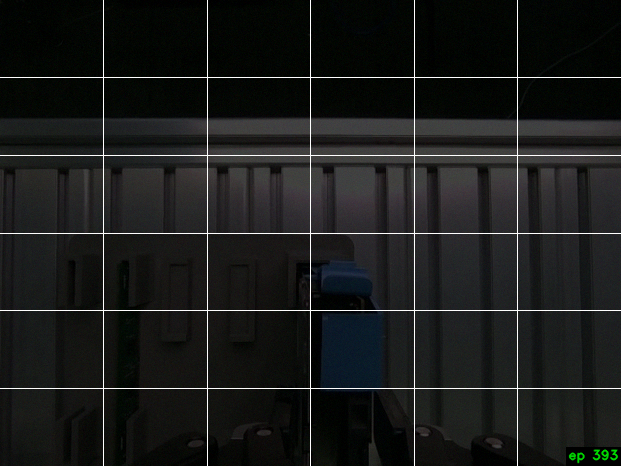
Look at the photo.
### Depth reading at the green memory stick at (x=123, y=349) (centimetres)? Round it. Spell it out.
Twenty-five centimetres.

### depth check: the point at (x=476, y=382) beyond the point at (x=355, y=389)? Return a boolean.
True

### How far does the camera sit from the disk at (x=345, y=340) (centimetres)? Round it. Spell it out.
Thirteen centimetres.

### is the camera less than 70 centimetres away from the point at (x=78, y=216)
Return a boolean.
True

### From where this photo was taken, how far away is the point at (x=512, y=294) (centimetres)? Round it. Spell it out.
Twenty-nine centimetres.

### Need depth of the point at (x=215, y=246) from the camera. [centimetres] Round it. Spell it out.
Twenty-eight centimetres.

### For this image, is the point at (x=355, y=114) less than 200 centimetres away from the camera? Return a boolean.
True

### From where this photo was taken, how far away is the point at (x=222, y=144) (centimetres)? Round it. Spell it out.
Twenty-nine centimetres.

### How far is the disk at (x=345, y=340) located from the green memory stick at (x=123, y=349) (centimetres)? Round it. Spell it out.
Nineteen centimetres.

